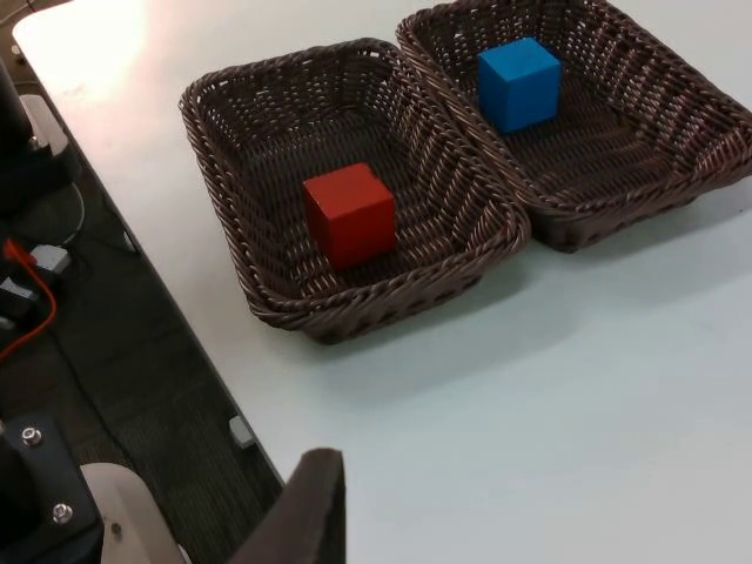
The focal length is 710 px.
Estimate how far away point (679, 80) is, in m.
0.568
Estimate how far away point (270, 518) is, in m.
0.090
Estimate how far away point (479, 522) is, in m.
0.400
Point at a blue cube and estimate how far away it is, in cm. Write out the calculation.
Location: (518, 73)
Edge pixels: (480, 97), (560, 71)
Span in pixels = √((560 - 480)² + (97 - 71)²) = 84 px
True span ≈ 6.9 cm
Distance from the camera = focal length × true span / span in pixels = 710 × 6.9 / 84 = 58.3 cm
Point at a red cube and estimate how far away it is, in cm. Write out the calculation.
Location: (348, 202)
Edge pixels: (337, 171), (366, 260)
Span in pixels = √((366 - 337)² + (260 - 171)²) = 94 px
True span ≈ 6.8 cm
Distance from the camera = focal length × true span / span in pixels = 710 × 6.8 / 94 = 51.4 cm
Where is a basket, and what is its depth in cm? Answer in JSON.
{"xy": [643, 138], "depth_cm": 60.0}
